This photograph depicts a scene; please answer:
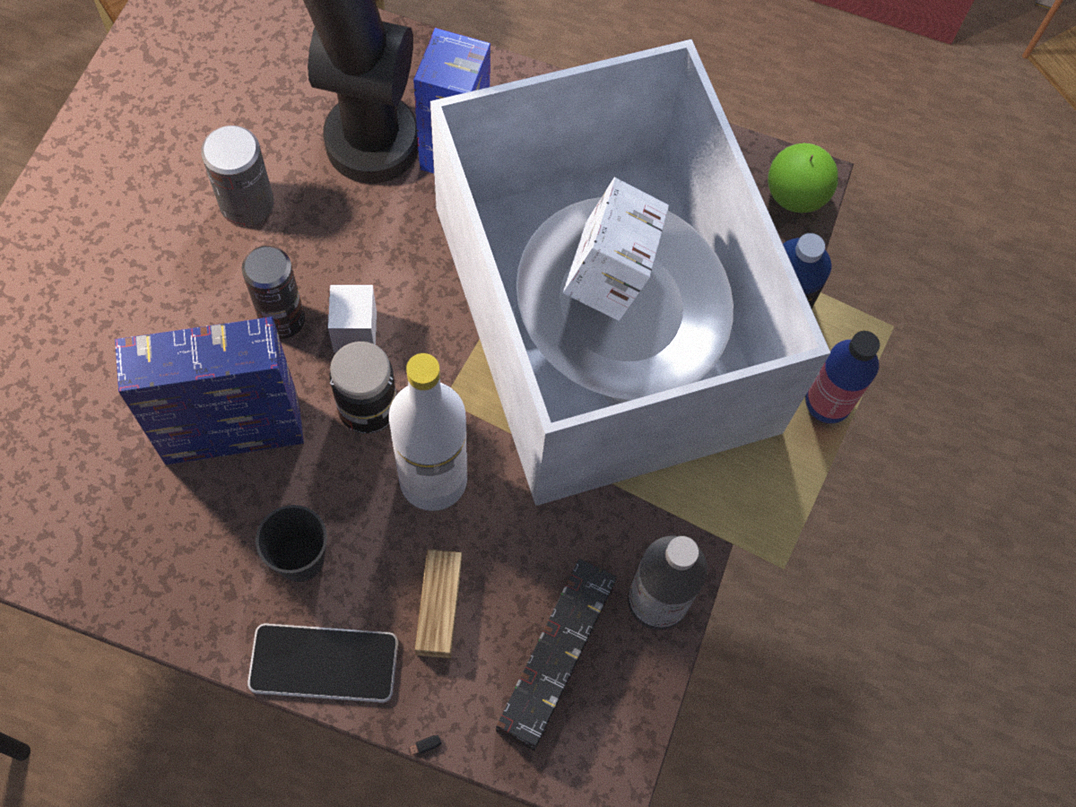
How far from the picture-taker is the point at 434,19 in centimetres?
275.9

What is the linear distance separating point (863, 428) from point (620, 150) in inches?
41.12

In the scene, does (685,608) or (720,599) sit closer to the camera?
(685,608)

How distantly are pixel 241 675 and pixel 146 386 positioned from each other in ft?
1.071

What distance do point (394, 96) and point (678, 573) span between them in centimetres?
62.4

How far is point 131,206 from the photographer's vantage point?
5.209ft

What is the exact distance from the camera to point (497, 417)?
150.0 centimetres

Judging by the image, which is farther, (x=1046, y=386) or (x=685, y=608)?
(x=1046, y=386)

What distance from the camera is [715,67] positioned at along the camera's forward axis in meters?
2.742

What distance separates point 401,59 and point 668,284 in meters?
0.390

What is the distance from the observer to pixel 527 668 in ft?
4.439

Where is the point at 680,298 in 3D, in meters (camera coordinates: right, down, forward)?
(0.159, -0.118, 1.461)

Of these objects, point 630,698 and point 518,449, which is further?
point 518,449

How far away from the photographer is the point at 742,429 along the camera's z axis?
1444 mm

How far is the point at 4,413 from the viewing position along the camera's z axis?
1.477 metres

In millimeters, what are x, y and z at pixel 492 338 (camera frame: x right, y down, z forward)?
(-50, -71, 1432)

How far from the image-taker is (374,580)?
142.1cm
